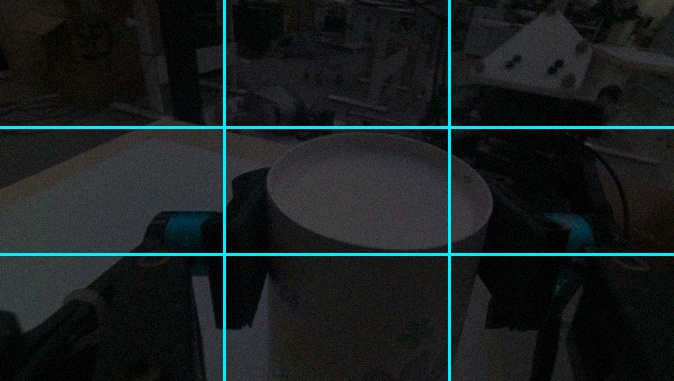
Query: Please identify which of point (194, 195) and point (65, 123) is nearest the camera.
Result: The nearer one is point (194, 195).
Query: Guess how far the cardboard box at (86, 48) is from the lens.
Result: That's 2.01 metres.
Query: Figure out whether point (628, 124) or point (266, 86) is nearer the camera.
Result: Point (266, 86) is closer to the camera.
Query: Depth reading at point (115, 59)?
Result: 2.17 metres from the camera.
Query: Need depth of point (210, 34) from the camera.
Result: 2.63 metres, roughly.
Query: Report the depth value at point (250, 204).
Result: Point (250, 204) sits about 0.08 metres away.
